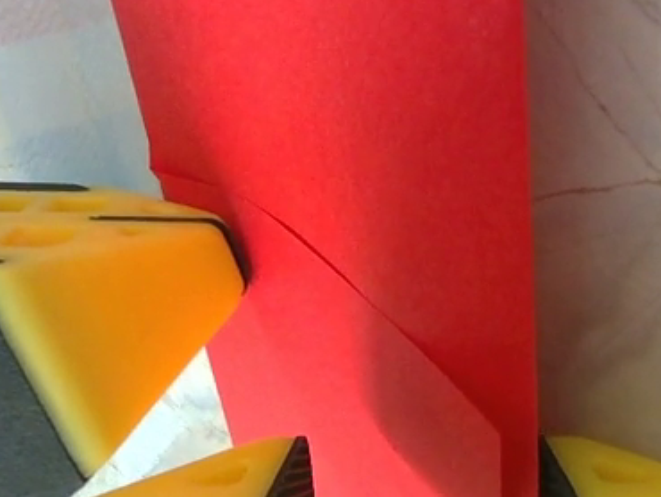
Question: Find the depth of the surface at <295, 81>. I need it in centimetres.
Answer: Approximately 9.5 cm.

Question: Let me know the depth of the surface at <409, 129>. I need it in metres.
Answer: The camera is 0.082 m from the surface at <409, 129>.

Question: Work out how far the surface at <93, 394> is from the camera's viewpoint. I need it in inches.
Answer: It's about 4.3 in away.

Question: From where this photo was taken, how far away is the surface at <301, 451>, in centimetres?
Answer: Maybe 9.1 cm.

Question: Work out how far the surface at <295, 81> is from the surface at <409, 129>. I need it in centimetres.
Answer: That's roughly 2.1 cm.

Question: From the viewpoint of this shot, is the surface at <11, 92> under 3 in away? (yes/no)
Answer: no

